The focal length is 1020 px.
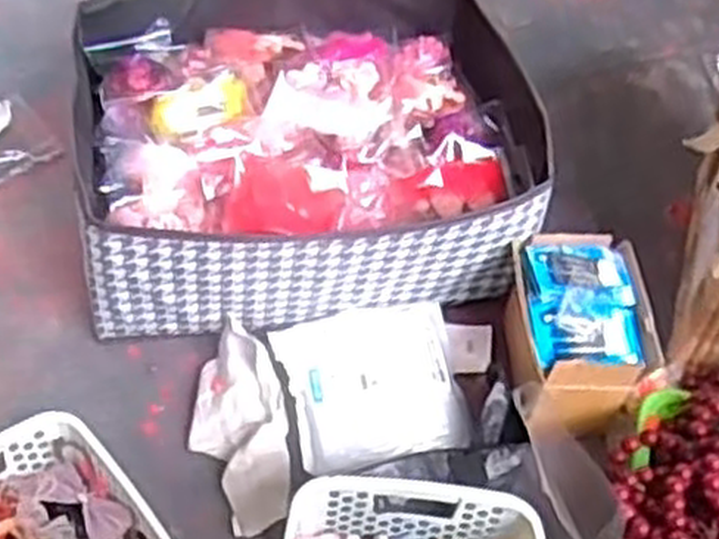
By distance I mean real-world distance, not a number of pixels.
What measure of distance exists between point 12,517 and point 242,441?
21.3 cm

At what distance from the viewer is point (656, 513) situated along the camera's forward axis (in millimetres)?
783

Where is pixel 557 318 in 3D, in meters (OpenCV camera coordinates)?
(0.168, 0.042, 0.874)

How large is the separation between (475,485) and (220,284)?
0.272 m

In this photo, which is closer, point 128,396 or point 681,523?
point 681,523

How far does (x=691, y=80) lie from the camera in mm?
1268

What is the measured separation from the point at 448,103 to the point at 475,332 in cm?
23.4

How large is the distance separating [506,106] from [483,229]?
0.617 feet

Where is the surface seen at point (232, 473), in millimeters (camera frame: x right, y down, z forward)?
(-110, 175, 876)

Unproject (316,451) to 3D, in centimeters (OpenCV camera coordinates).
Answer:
(-3.8, 15.8, 88.7)

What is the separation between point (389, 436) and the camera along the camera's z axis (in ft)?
2.937

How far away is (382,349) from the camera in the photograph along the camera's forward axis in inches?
37.13

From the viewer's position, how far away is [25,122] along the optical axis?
1123mm

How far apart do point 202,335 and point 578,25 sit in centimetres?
68.0

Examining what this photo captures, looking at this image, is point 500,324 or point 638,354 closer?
point 638,354

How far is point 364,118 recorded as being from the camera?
974 millimetres

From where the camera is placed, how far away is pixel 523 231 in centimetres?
91.9

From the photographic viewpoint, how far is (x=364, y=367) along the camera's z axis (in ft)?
3.033

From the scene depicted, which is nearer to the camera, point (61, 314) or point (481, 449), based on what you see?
point (481, 449)

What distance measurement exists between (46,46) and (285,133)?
39.5cm

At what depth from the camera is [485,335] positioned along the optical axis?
3.262ft

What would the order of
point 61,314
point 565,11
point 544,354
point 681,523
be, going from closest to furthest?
point 681,523 < point 544,354 < point 61,314 < point 565,11

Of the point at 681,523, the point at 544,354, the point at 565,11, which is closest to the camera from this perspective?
the point at 681,523
